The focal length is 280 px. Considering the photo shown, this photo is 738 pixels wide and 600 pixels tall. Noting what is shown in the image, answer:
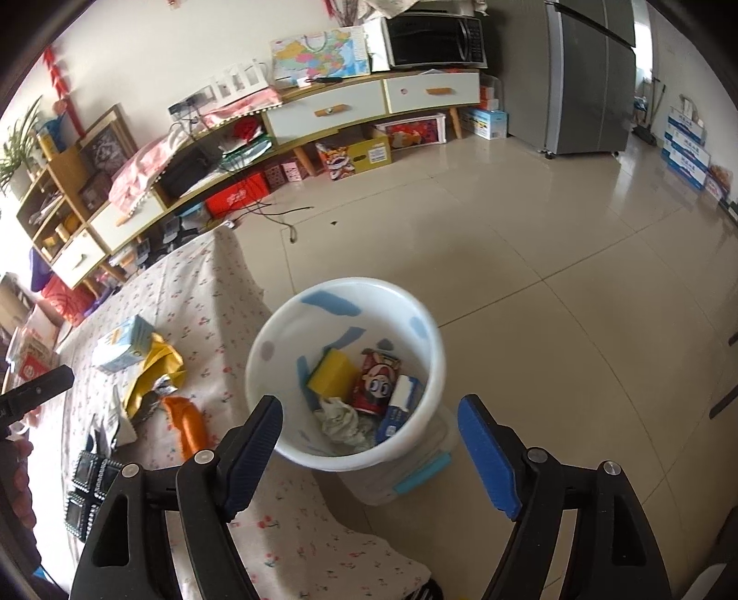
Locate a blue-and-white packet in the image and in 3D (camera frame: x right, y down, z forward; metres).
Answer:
[399,409], at (0.034, 0.100, 0.328)

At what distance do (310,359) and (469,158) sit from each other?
1.130 metres

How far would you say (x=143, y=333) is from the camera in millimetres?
272

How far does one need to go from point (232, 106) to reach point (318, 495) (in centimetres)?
122.8

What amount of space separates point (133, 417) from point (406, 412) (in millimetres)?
320

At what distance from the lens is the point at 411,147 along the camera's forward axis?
1140 millimetres

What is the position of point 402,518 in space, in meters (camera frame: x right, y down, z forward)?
(0.054, 0.330, 0.405)

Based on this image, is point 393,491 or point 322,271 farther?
point 322,271

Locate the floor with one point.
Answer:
(554, 277)

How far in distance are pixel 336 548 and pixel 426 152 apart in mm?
1362

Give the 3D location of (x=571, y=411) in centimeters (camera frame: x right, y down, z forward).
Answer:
(39.3, 17.0, 43.8)

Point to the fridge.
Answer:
(586,74)

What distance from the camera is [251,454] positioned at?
0.247 feet

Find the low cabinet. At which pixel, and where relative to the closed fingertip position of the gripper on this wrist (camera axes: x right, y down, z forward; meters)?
[351, 106], offset (-0.080, -0.898, 0.750)

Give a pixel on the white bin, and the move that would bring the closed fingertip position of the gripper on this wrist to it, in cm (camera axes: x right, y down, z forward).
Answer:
(277, 342), offset (-10.2, -1.8, 16.5)

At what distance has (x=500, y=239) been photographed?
719 millimetres

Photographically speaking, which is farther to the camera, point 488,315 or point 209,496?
point 488,315

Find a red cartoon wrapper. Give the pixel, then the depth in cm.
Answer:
(376, 386), 36.0 cm

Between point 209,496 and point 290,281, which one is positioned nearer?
point 209,496

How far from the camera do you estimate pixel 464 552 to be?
0.349 metres

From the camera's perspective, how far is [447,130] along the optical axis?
1123 millimetres

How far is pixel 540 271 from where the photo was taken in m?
0.634

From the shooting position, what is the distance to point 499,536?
351mm
